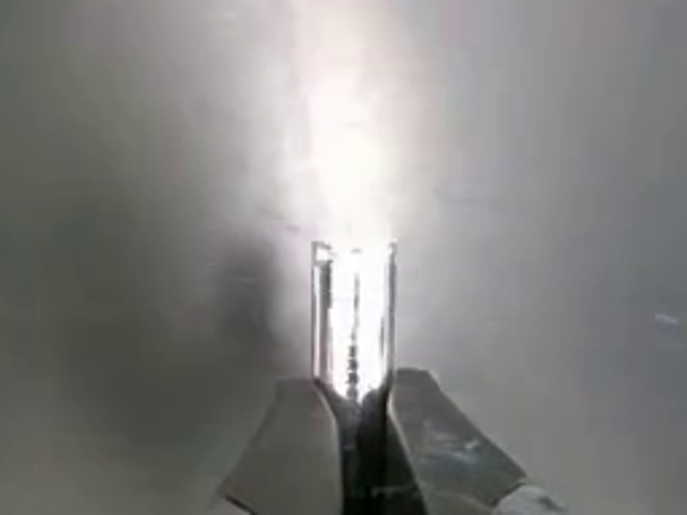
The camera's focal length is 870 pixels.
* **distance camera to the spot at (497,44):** 15.7 centimeters
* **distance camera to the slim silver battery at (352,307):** 10.3 centimeters
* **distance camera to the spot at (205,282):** 14.7 centimeters
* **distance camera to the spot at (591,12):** 16.1 centimeters
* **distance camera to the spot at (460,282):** 15.8 centimeters
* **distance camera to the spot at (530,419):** 16.1 centimeters
